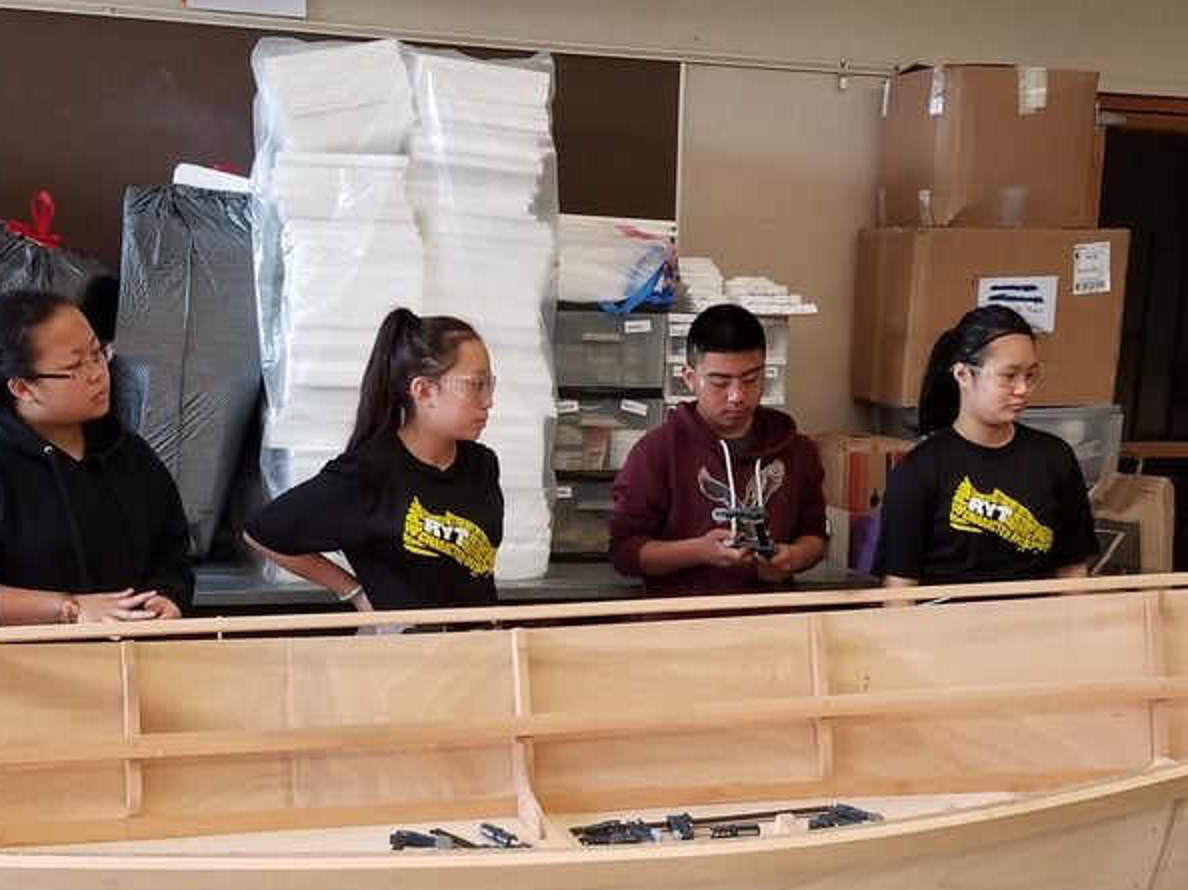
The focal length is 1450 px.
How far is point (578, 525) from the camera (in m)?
3.75
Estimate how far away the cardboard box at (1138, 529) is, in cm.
405.9
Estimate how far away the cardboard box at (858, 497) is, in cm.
393.8
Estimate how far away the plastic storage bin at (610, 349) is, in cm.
368.9
